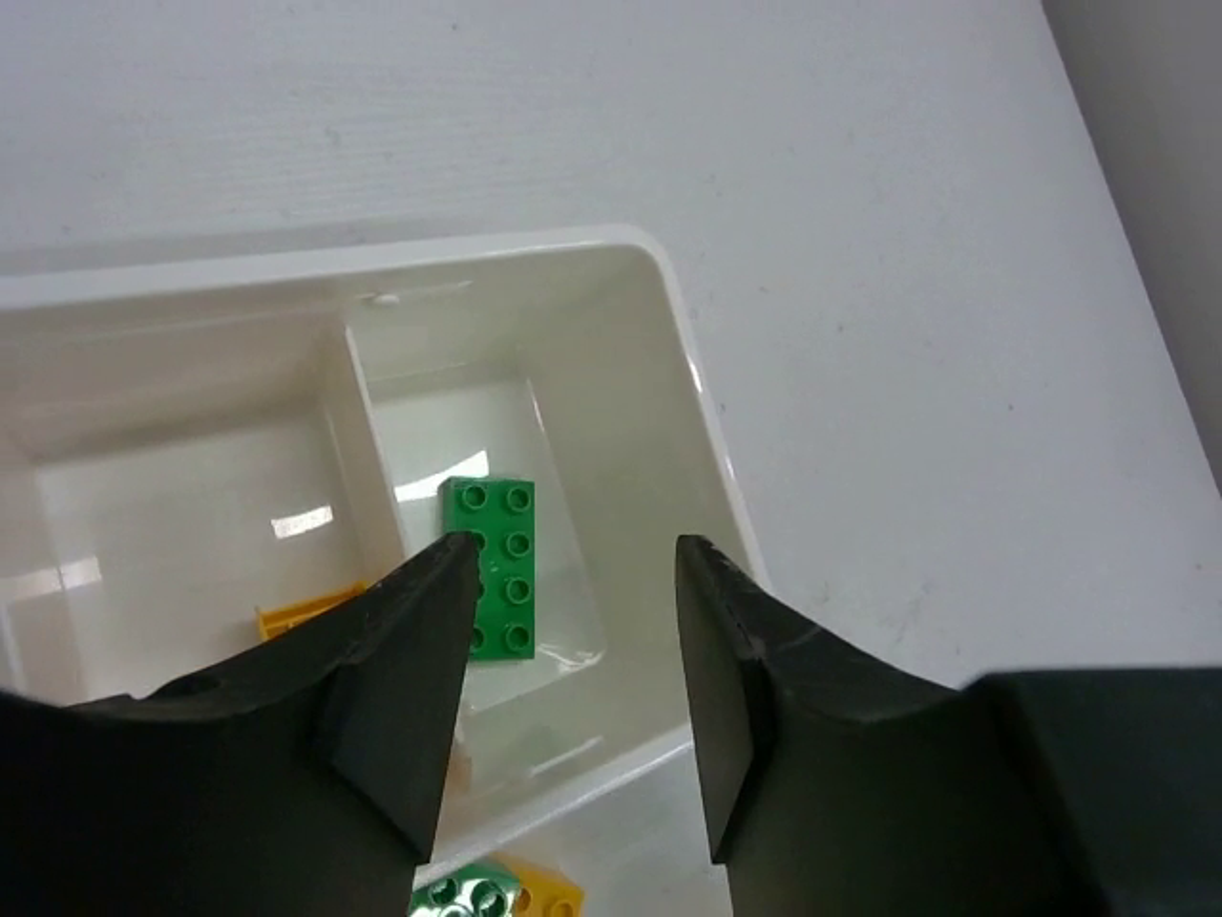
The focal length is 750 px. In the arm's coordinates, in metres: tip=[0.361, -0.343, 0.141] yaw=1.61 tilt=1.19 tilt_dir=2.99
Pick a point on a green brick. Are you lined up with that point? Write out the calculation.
Green brick: pixel (493, 507)
Where the gripper would land if lowered vertically: (446, 600)
Error right in the image ≈ 0.011 m
Error up in the image ≈ 0.032 m
Image right, in the arm's axes = (cos(yaw), sin(yaw)) = (cos(1.61), sin(1.61)) = (-0.039, 0.999)
Image up, in the arm's axes = (-sin(yaw), cos(yaw)) = (-0.999, -0.039)
Move = error right * image right + error up * image up = 0.011 * (-0.039, 0.999) + 0.032 * (-0.999, -0.039) = (-0.032, 0.010) m
Target = tip + move = (0.361, -0.343) + (-0.032, 0.010) = (0.329, -0.333) m
Length of the move = sqrt((-0.032)^2 + 0.010^2) = 0.034 m
Lined up (within 0.02 m)? 0.034 >= 0.02, so no
